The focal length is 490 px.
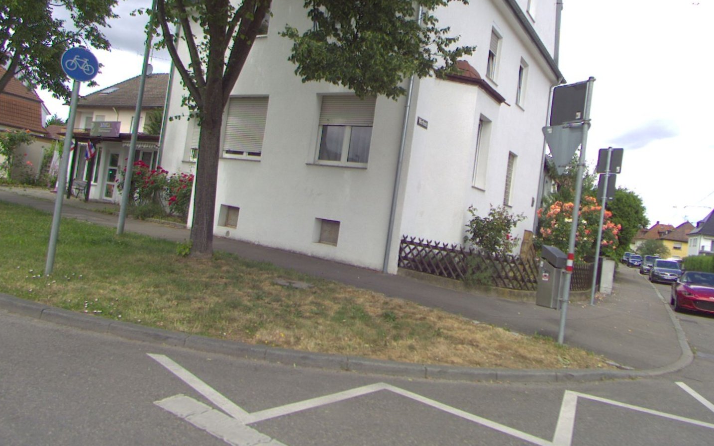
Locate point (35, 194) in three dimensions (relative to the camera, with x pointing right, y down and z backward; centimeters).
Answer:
(-1322, -114, -2075)

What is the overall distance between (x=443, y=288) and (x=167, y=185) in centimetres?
1015

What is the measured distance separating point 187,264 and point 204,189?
1.30m

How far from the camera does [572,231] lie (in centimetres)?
1548

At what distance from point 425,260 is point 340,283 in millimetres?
2422

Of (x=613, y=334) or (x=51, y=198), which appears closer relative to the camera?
(x=613, y=334)

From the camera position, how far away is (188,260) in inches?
340

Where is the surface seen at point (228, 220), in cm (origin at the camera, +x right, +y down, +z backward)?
(-355, -9, -1381)

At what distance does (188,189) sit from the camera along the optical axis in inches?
582

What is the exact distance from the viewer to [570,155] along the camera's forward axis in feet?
23.3

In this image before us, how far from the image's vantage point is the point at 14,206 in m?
14.8

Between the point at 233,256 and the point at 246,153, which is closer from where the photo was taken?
the point at 233,256

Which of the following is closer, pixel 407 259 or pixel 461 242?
pixel 407 259

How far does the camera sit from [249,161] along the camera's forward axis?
43.2 ft

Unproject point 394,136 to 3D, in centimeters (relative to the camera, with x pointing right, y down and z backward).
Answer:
(85, -185, -1086)

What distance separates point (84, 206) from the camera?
1840 cm

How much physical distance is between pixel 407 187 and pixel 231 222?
5570 mm

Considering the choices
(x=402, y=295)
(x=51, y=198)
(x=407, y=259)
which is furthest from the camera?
(x=51, y=198)

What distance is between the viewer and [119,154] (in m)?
20.6

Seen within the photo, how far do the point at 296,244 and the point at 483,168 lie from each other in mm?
5089

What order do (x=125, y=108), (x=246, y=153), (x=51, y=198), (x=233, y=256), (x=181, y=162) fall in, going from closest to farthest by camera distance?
(x=233, y=256), (x=246, y=153), (x=181, y=162), (x=51, y=198), (x=125, y=108)

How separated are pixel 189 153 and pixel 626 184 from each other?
20980 millimetres

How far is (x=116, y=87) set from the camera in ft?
139
